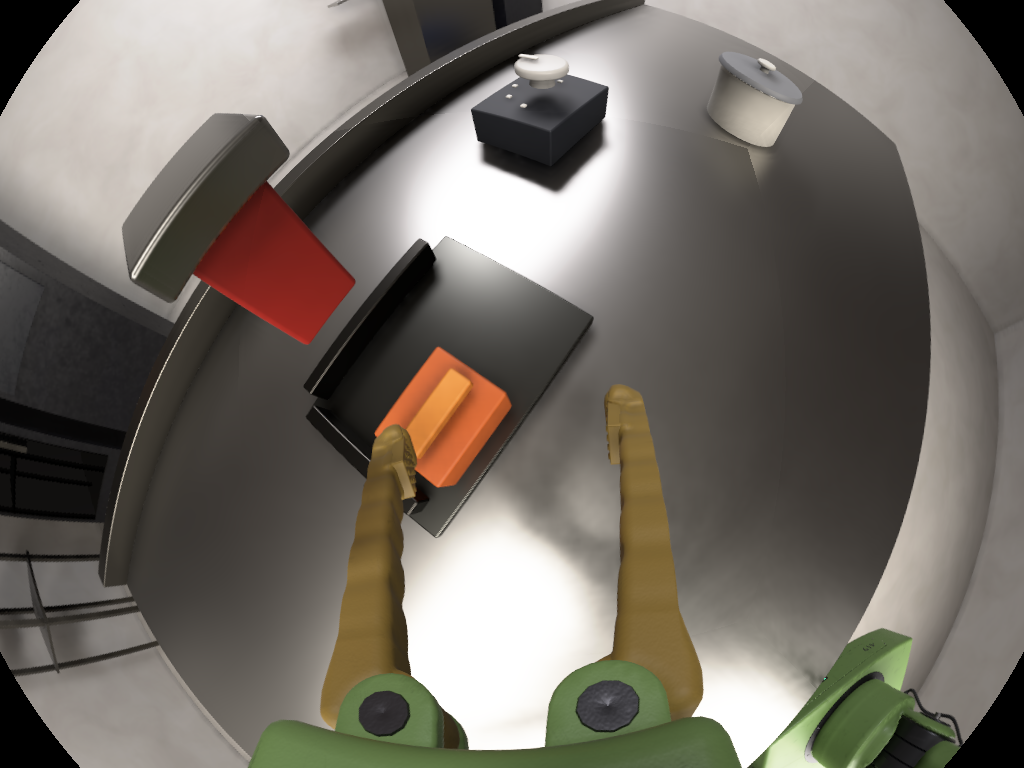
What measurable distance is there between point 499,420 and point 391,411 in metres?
0.07

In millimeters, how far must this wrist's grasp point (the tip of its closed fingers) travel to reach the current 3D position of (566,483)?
92

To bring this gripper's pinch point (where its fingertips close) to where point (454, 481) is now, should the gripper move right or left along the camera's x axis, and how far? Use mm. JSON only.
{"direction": "left", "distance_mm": 36}

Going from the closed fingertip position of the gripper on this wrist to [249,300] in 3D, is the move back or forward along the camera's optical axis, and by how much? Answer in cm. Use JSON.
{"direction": "back", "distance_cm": 10.0}

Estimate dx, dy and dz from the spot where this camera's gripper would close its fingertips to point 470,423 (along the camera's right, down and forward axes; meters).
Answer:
(-0.022, 0.001, 0.030)

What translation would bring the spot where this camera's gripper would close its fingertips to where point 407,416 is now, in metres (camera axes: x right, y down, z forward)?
(-0.062, -0.002, 0.034)

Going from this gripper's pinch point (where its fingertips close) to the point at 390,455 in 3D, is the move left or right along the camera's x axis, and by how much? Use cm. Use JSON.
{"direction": "left", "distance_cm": 5.0}

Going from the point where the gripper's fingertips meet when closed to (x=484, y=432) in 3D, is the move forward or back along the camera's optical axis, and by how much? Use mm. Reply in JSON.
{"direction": "forward", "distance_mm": 42}

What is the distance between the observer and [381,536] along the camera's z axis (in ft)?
0.29

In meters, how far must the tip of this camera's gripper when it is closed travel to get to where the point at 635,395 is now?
0.06

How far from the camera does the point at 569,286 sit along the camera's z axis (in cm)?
27.5

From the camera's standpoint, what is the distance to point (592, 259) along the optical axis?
280 millimetres

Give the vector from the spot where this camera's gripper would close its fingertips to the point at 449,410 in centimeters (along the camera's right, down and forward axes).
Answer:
(-3.4, -0.7, 2.5)

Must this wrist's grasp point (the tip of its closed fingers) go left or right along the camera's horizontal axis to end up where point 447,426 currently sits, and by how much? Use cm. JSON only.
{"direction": "left", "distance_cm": 3.6}

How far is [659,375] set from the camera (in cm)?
25.1

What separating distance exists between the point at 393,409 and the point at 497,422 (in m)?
0.07

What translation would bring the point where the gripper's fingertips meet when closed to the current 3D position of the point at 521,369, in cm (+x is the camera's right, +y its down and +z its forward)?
(0.9, -3.2, 7.7)

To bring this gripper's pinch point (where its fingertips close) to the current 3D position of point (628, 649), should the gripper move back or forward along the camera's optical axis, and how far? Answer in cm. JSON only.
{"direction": "back", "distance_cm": 12.8}

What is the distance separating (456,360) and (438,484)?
2.99 inches

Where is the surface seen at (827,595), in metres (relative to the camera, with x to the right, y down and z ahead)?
(0.293, 0.197, 0.184)
